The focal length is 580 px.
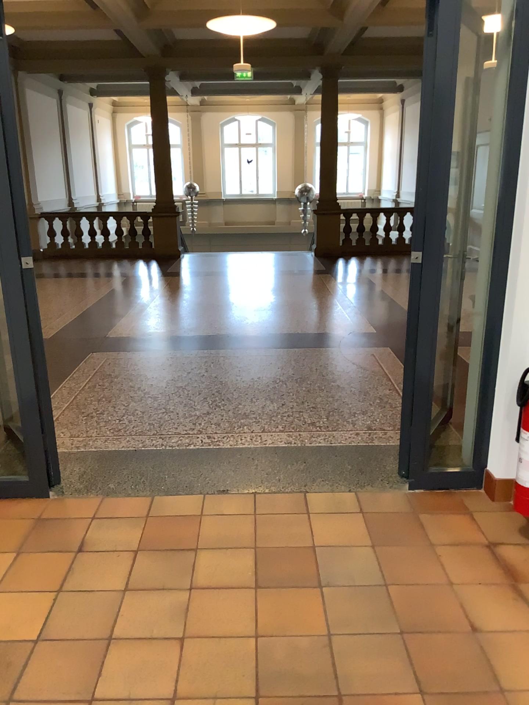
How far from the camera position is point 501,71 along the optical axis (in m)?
2.55

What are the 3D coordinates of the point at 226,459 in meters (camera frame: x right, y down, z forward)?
(-0.21, 0.65, 3.30)

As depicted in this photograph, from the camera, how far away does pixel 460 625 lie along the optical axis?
6.80ft

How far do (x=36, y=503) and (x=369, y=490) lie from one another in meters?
1.65

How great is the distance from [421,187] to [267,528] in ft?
5.54

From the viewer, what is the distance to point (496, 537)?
8.42 ft

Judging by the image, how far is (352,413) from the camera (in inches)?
156

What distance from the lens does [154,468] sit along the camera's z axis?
3205 mm

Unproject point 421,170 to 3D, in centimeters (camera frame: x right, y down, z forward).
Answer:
(70, -77, 259)

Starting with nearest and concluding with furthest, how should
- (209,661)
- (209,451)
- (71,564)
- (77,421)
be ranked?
(209,661) → (71,564) → (209,451) → (77,421)

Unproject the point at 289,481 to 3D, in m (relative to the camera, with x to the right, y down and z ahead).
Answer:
(0.14, 0.72, 3.05)

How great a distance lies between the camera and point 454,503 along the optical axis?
283 cm

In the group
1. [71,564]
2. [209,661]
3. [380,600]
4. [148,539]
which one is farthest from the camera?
[148,539]

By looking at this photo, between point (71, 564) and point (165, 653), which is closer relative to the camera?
point (165, 653)

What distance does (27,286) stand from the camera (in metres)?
2.65

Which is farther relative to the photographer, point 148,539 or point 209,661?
point 148,539

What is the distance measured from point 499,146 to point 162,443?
241cm

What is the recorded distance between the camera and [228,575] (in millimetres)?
2338

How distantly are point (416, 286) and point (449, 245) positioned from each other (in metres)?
0.24

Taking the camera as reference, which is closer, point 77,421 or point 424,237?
point 424,237

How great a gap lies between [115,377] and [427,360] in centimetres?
272

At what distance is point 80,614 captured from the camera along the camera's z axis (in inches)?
83.8

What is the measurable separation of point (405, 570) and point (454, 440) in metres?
1.08
